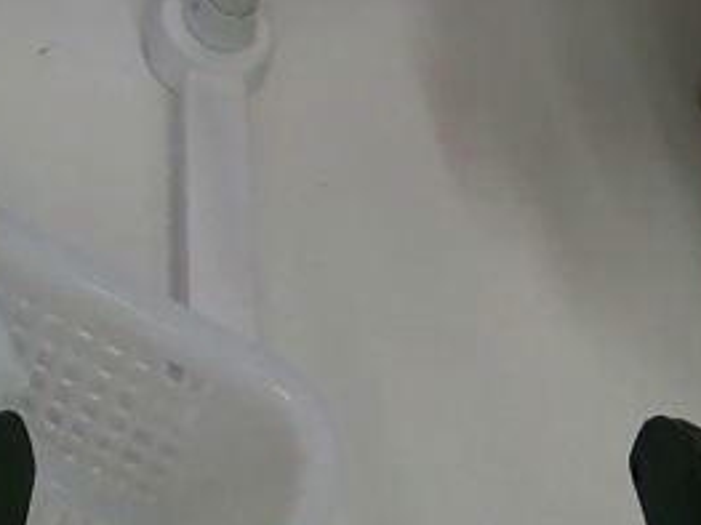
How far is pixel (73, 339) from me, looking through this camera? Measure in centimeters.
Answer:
34 cm
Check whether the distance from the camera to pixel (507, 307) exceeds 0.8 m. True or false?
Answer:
false
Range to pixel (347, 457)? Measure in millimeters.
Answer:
441 mm
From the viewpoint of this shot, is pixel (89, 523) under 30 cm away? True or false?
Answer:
false
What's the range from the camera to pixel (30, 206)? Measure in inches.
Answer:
18 in
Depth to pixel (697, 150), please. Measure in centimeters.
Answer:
60 cm
